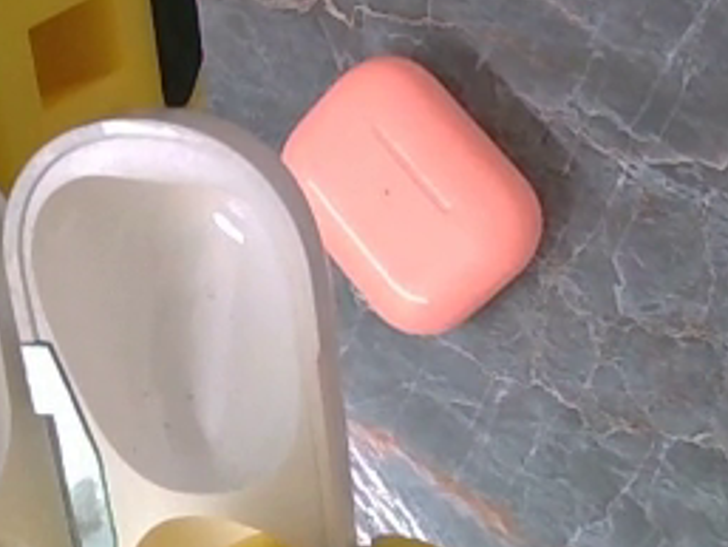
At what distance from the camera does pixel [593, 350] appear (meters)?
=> Pixel [593, 350] sits about 0.245 m away.
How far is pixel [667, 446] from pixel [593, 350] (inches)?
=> That's roughly 1.0 in.
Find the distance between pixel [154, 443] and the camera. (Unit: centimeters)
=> 8.4 cm or so.
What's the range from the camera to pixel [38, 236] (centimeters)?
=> 7.9 cm or so.
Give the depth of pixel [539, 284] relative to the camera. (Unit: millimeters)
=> 249 mm, roughly.
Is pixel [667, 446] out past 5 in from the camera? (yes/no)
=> yes
